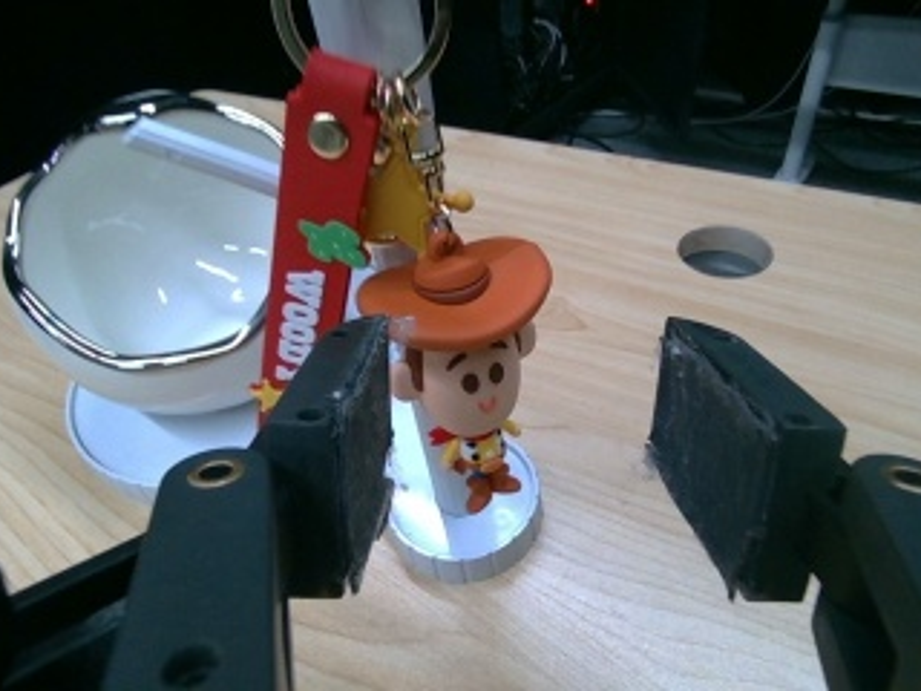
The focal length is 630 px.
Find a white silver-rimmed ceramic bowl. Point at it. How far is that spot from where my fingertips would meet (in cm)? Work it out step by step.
Where the fingertips would meet: pixel (523, 381), depth ≈ 11.2 cm
White silver-rimmed ceramic bowl: pixel (136, 237), depth ≈ 28.9 cm
Ahead = object depth - fingertip depth = 28.9 - 11.2 = 17.7 cm
Right of the fingertips ≈ -16.5 cm
Down from the fingertips ≈ -5.6 cm
Total distance = √(ahead² + right² + down²) = √(17.7² + (-16.5)² + (-5.6)²) = 24.8 cm
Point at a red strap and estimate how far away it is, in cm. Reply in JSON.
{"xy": [320, 179], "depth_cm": 12.2}
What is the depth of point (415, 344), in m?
0.120
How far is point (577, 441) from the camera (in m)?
0.261
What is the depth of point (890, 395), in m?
0.261
